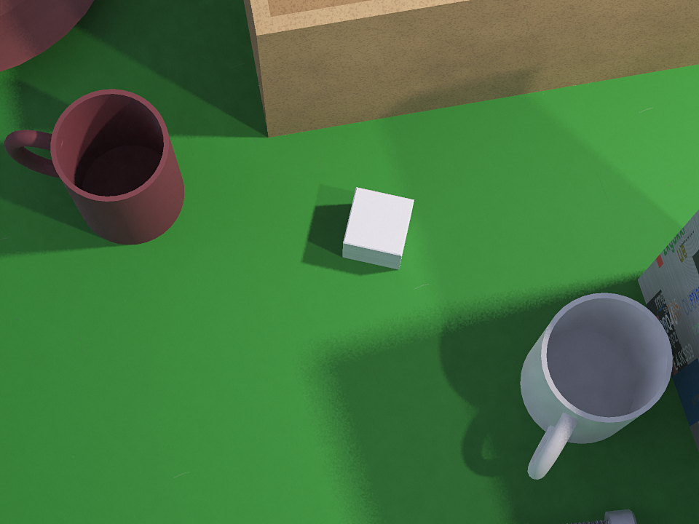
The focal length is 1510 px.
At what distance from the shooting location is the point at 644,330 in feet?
2.87

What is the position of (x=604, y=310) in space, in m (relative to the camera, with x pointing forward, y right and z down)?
(0.884, 0.150, 0.028)

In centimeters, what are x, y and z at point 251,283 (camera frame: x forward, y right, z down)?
(94.9, -6.2, 1.4)

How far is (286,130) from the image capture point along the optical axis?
38.01 inches

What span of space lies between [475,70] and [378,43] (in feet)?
0.31

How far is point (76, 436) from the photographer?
36.37 inches

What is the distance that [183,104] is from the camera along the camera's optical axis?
97.7 centimetres

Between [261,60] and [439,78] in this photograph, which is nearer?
[261,60]

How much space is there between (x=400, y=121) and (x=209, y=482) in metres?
0.26

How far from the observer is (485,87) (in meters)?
0.96

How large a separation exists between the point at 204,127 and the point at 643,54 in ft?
0.93

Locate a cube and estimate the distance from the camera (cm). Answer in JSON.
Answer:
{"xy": [377, 228], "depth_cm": 92.1}

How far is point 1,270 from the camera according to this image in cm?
94.9

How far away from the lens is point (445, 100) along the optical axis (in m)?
0.97

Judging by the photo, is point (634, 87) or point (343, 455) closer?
point (343, 455)

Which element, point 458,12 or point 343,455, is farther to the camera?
point 343,455

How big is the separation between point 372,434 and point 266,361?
8.0 centimetres

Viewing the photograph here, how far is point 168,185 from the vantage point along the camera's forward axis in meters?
0.90
